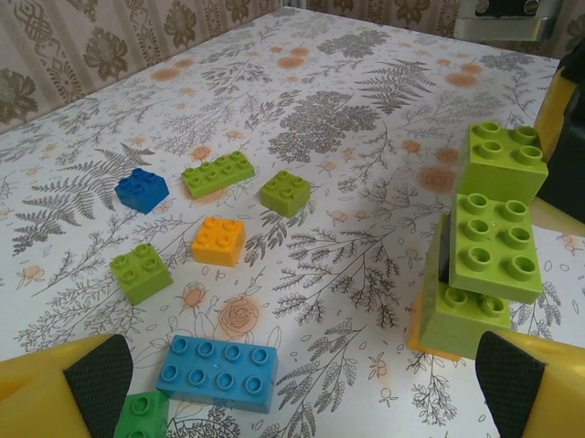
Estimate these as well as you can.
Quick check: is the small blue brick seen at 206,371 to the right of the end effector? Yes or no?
No

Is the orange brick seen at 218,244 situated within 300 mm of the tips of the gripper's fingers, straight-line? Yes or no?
Yes

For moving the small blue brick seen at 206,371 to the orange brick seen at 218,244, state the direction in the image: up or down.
Up

